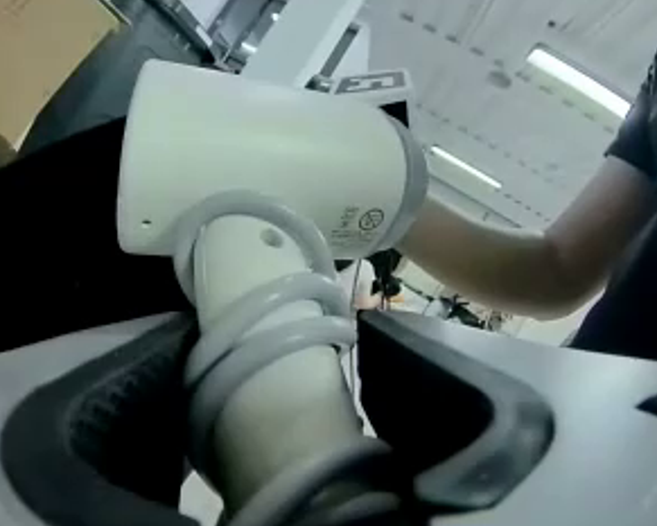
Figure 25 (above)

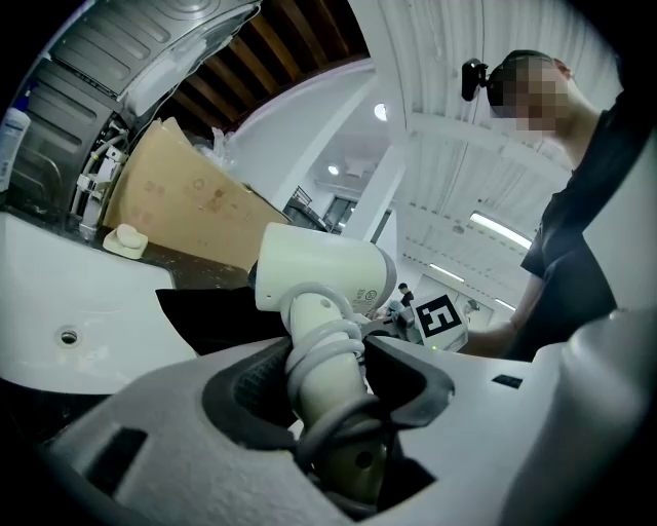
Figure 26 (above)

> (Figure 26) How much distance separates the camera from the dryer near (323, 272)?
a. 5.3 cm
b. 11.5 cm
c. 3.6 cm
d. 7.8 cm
b. 11.5 cm
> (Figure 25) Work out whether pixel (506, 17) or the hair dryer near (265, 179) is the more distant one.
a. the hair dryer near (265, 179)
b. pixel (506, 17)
b. pixel (506, 17)
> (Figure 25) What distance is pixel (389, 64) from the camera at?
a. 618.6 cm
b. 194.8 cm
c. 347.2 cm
c. 347.2 cm
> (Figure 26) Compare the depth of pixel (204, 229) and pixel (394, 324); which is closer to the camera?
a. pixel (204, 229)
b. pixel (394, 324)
b. pixel (394, 324)
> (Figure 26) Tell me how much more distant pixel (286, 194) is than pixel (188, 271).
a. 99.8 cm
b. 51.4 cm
b. 51.4 cm
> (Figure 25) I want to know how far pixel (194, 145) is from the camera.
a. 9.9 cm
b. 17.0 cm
a. 9.9 cm
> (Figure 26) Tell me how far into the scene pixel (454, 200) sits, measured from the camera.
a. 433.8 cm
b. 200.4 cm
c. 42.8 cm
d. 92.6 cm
b. 200.4 cm
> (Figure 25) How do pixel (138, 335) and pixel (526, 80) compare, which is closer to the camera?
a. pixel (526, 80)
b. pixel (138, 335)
b. pixel (138, 335)
